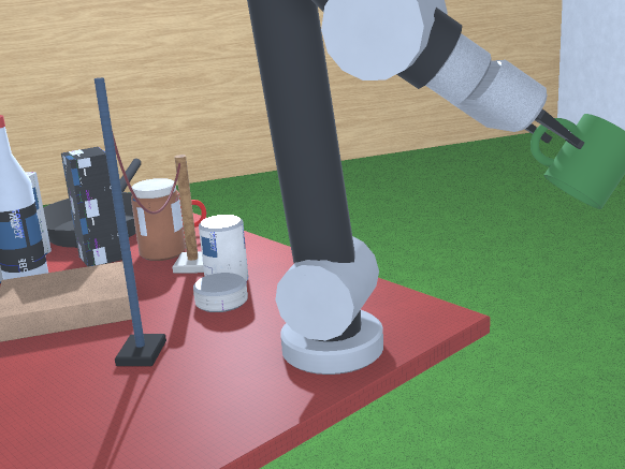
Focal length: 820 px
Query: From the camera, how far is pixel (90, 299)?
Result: 1.27 m or so.
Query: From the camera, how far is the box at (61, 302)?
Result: 1.27 m or so.
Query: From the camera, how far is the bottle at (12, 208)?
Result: 1.36 m or so.
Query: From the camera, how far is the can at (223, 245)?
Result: 1.34 m or so.
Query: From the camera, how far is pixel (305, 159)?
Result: 1.02 m or so.
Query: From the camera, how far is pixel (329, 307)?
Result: 1.06 m or so.
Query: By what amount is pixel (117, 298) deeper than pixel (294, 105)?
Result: The gap is 0.27 m.
